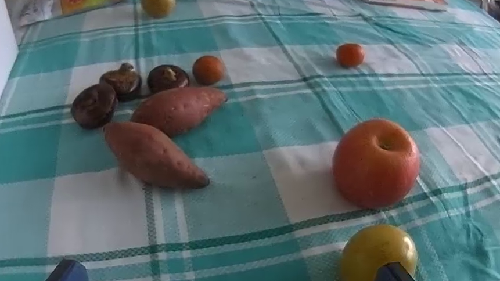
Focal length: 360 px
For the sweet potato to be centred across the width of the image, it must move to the right.
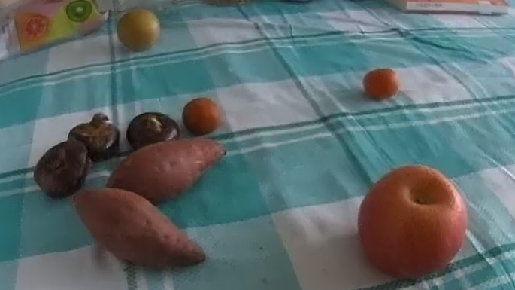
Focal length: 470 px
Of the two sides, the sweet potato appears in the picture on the left.
